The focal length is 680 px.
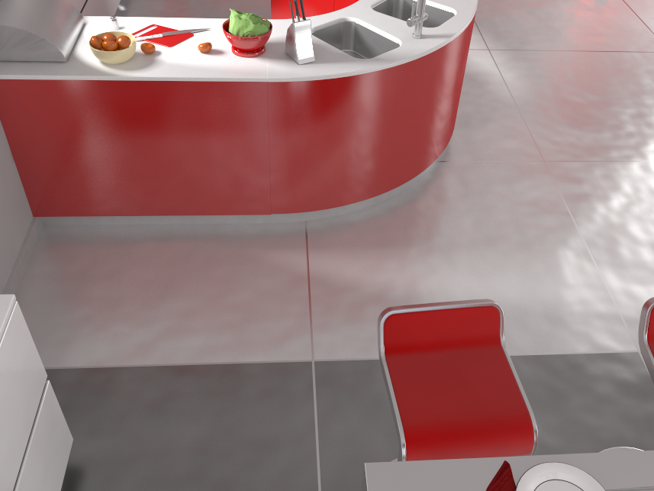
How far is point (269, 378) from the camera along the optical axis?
2895mm

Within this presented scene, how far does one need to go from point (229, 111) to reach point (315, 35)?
0.68 meters

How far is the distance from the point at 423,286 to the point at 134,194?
1516mm

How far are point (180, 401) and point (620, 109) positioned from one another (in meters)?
3.62

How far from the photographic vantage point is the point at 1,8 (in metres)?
3.04

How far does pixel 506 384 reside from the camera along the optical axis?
2.00 meters

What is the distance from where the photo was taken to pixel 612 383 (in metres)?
2.93

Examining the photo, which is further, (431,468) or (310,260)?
(310,260)

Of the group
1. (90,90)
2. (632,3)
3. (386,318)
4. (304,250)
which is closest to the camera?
(386,318)

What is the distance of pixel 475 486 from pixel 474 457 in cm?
44

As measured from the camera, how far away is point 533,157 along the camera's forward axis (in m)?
4.20

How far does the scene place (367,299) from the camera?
325 centimetres

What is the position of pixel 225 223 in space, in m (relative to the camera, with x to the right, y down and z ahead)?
(-0.54, -0.12, 3.63)

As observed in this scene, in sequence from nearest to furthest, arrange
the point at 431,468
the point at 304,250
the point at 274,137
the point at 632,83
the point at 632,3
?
the point at 431,468, the point at 274,137, the point at 304,250, the point at 632,83, the point at 632,3

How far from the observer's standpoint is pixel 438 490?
147cm

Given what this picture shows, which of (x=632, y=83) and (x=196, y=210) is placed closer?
(x=196, y=210)

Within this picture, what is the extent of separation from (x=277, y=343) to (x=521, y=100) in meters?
2.73

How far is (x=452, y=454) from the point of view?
1.88 m

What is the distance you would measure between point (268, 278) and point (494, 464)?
1971mm

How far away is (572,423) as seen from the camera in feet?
9.09

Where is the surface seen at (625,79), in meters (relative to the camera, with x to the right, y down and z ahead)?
(2.23, -1.24, 5.02)

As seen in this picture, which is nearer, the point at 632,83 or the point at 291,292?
the point at 291,292

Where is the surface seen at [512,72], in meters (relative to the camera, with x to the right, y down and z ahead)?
(1.38, -1.29, 5.03)
